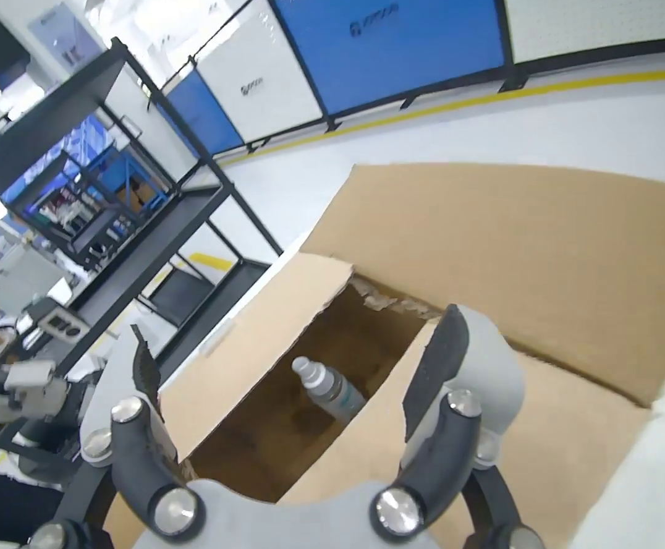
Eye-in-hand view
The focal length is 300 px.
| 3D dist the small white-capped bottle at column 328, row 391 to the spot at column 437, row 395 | 0.2 m. |
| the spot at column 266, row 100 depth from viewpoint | 2.9 m. |
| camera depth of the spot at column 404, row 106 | 2.4 m. |
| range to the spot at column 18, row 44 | 2.5 m. |
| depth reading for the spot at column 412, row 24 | 1.9 m. |
